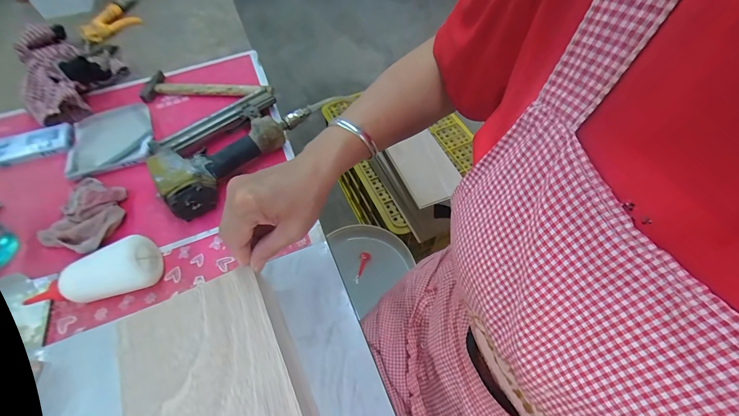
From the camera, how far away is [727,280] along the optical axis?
12.3 cm

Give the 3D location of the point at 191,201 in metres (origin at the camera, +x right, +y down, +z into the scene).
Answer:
(-0.240, -0.009, 0.439)

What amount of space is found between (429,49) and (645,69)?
0.256 m

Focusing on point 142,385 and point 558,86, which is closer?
point 558,86

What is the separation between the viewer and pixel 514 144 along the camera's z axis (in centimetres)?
20.7

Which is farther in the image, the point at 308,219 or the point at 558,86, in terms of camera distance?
the point at 308,219

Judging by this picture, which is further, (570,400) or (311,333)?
(311,333)

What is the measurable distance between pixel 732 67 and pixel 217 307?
1.172ft

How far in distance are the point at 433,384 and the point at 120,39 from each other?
0.939 metres

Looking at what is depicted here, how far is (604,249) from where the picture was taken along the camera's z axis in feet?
0.518

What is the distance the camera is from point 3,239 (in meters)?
0.453

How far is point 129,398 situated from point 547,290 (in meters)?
0.321

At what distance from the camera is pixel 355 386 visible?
0.342m

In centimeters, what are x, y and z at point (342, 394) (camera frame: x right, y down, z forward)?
(-2.8, 19.3, 33.7)

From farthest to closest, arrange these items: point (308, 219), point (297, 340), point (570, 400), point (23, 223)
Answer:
point (23, 223), point (297, 340), point (308, 219), point (570, 400)

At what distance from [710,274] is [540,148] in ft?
0.299

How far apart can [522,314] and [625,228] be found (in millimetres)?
70

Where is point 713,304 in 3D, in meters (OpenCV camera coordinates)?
(0.137, 0.038, 0.129)

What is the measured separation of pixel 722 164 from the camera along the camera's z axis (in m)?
0.121

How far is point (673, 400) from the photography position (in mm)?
137

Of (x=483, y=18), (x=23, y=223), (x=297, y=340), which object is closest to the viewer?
(x=483, y=18)

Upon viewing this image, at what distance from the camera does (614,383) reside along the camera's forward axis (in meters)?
0.154

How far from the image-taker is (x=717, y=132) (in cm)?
12.3
